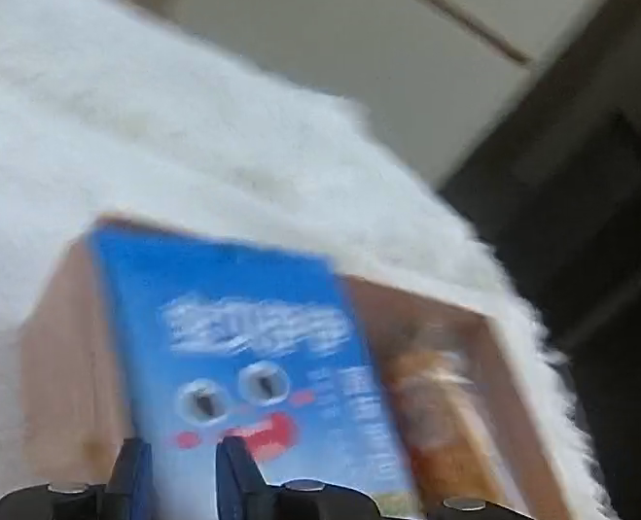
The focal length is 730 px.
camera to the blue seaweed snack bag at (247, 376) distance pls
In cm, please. Estimated at 21.0 cm.
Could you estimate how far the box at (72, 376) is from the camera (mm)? Around 209 mm.
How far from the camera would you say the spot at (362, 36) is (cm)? The depth is 123.9 cm.
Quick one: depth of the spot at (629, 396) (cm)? Its depth is about 212.7 cm.
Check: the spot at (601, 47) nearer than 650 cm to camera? Yes.
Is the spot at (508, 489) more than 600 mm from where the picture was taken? No.
